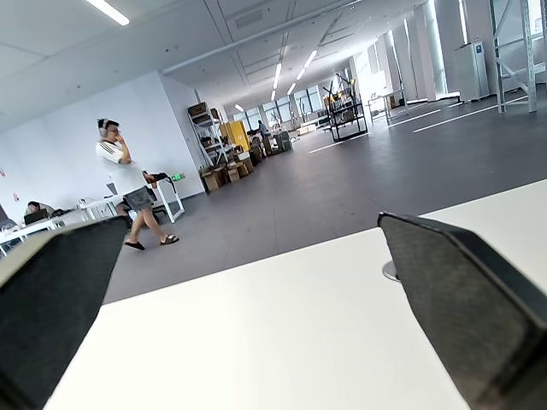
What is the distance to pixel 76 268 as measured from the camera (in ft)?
0.235

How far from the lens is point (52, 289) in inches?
2.47

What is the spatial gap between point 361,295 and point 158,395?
1.037ft

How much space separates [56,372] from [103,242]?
0.037 m

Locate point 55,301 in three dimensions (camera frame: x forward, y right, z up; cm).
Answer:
(6.4, -5.4, -2.1)

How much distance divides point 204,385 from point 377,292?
0.271 meters

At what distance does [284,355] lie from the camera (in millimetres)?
338

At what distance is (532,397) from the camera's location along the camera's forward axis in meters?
0.041

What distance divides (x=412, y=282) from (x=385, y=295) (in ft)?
1.089

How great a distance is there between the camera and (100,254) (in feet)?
0.269

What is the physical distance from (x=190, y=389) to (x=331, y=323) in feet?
0.675

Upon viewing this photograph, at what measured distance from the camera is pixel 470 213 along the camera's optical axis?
1.583 ft

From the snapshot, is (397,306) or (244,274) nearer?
(397,306)

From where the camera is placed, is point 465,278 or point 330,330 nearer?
point 465,278

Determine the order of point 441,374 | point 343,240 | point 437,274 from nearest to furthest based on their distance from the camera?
point 437,274
point 441,374
point 343,240

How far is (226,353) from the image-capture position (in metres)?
0.379

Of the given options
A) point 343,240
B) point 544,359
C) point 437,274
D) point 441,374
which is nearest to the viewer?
point 544,359

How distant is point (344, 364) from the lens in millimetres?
296

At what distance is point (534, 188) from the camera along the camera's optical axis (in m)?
0.487

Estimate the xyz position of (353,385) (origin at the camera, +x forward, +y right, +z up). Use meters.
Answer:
(0.268, 0.083, -0.174)

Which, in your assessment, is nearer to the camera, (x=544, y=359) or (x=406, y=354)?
(x=544, y=359)

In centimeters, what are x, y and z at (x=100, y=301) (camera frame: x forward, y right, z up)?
(8.2, -5.5, -2.6)

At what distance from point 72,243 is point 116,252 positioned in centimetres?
2.1
